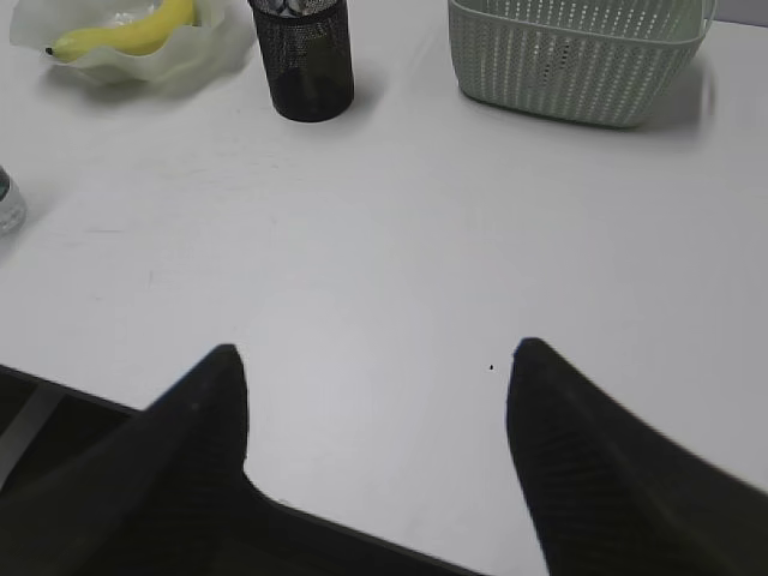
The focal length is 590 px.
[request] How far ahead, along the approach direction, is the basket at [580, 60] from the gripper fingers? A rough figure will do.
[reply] 0.38 m
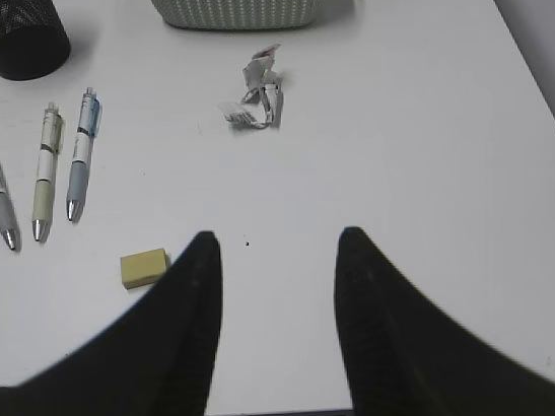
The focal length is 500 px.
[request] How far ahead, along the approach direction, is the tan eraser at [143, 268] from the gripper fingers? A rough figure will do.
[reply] 0.20 m
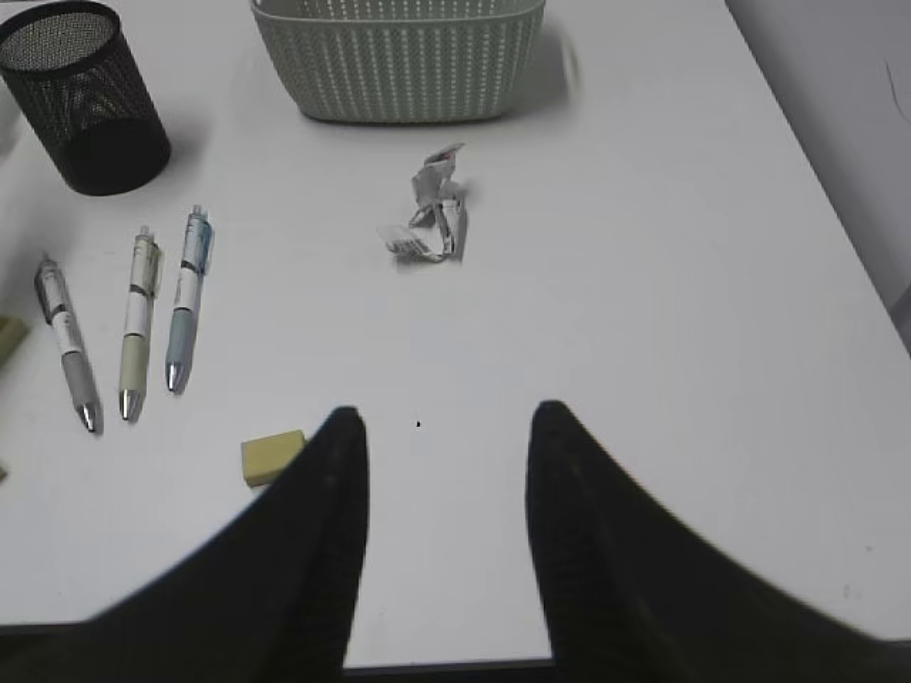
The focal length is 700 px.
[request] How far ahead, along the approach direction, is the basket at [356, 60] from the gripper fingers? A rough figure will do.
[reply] 0.41 m
